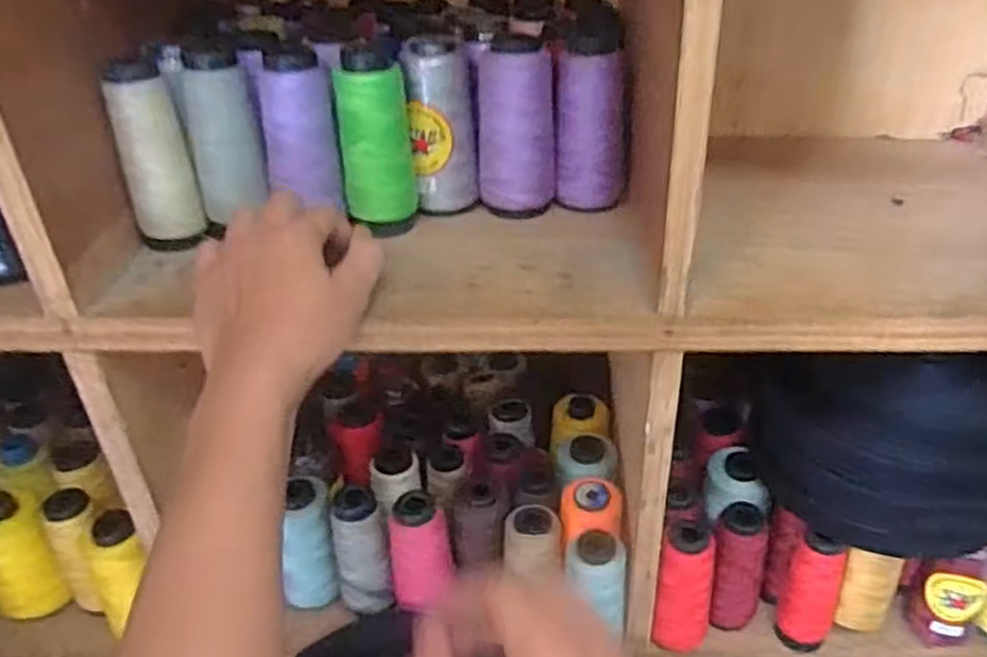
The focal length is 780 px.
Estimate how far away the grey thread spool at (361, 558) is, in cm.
61.0
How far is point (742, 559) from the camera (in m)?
0.592
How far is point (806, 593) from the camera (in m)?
0.581
